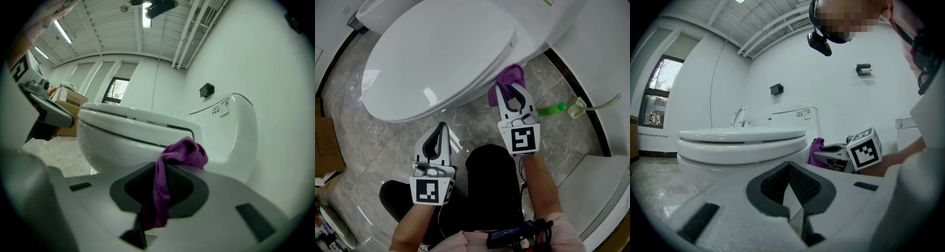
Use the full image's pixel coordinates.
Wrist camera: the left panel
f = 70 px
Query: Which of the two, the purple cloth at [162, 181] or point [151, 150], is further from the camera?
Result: point [151, 150]
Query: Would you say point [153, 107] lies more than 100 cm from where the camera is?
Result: Yes
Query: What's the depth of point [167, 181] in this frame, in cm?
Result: 9.6
